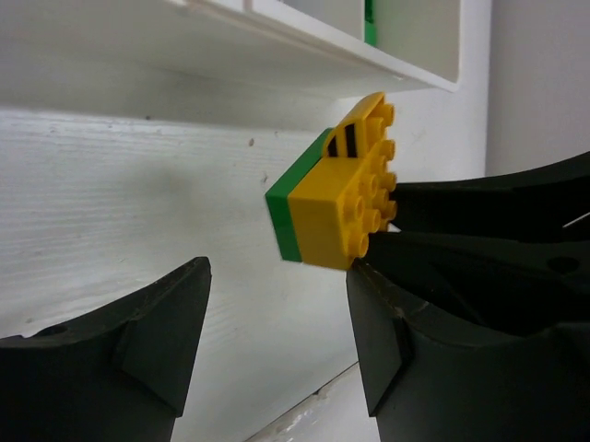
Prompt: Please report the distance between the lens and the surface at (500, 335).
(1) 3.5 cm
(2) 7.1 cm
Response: 2

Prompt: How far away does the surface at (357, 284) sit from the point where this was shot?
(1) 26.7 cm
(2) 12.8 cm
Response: 2

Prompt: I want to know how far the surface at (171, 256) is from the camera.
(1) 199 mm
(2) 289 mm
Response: 1

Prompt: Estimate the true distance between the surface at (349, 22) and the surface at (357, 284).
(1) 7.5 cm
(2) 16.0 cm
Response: 2

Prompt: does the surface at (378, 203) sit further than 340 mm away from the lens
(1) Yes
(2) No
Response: 2

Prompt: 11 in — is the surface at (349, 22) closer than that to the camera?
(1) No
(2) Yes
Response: 2

